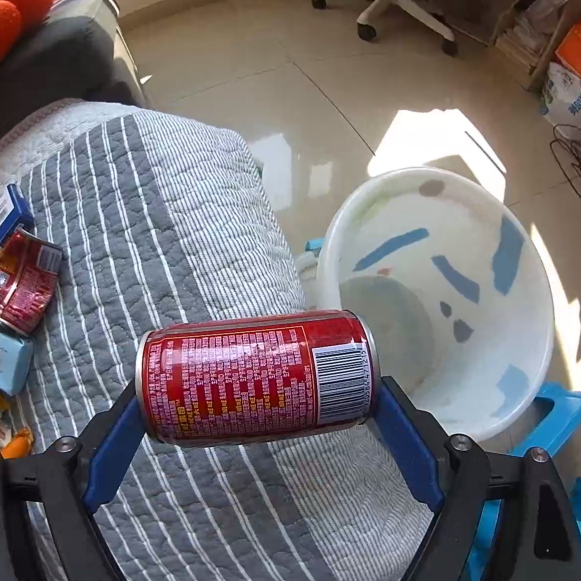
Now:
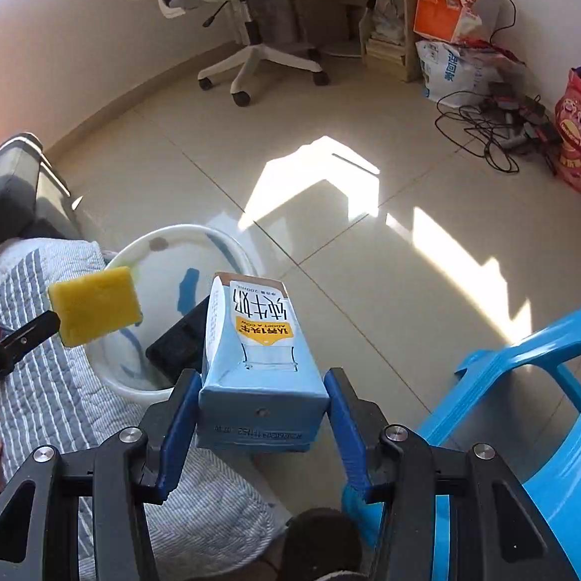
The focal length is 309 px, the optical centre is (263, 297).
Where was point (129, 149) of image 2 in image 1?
[219, 40]
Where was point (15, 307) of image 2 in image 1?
[78, 198]
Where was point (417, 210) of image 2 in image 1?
[533, 225]
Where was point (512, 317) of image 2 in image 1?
[577, 360]
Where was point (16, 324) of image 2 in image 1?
[76, 227]
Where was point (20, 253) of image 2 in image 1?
[93, 116]
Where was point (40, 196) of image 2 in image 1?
[118, 56]
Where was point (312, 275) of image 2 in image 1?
hidden
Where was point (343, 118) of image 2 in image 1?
[472, 98]
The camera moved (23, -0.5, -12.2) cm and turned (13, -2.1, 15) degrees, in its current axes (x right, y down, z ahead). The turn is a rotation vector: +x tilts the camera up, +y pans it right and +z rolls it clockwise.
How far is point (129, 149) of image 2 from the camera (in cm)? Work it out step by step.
Same point in image 1: (219, 40)
Lens distortion: too large to triangulate
Estimated depth ≈ 103.7 cm
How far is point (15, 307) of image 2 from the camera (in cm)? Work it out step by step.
Same point in image 1: (78, 198)
Lens distortion: too large to triangulate
Estimated depth ≈ 39.1 cm
